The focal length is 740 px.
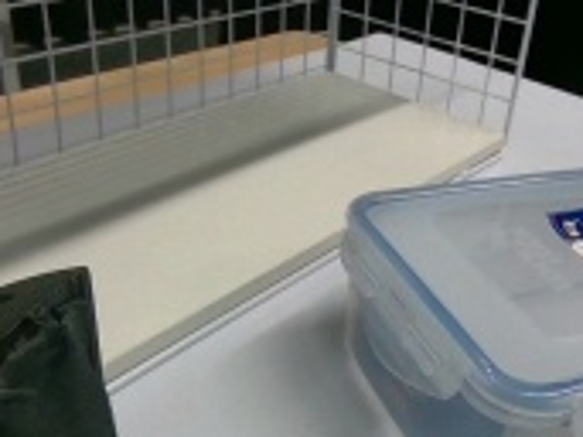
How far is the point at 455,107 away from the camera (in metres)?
0.559

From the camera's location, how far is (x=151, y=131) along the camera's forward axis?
0.461 meters

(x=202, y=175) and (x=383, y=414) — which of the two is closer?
(x=383, y=414)

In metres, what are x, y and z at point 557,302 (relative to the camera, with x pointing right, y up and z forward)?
(0.088, -0.028, 0.236)

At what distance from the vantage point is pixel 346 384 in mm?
290

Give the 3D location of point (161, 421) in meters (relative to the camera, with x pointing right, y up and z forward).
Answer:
(-0.046, -0.073, 0.271)

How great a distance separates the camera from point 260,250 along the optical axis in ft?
1.153

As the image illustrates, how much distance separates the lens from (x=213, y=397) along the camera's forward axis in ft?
0.925

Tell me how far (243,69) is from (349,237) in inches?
12.41

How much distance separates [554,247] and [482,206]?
0.037 m

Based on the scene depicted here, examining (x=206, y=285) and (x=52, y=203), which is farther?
(x=52, y=203)

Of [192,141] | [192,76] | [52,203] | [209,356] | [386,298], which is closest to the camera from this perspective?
[386,298]

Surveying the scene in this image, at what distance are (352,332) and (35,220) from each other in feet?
0.533

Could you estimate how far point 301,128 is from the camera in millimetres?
482

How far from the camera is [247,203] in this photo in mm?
392

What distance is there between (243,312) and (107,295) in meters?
0.056

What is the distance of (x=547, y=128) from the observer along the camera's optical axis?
1.814 feet
